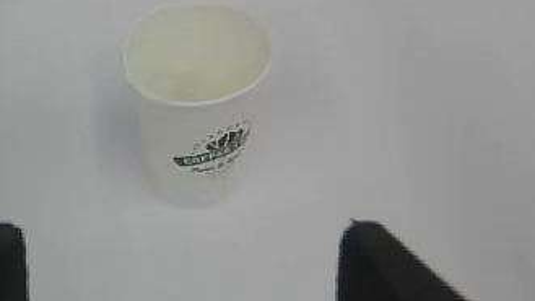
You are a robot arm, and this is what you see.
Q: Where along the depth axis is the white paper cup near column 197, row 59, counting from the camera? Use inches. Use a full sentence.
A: The white paper cup near column 197, row 59 appears at a camera distance of 20.5 inches.
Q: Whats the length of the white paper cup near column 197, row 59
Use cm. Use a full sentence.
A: Taking its longest dimension, the white paper cup near column 197, row 59 measures about 13.1 centimetres.
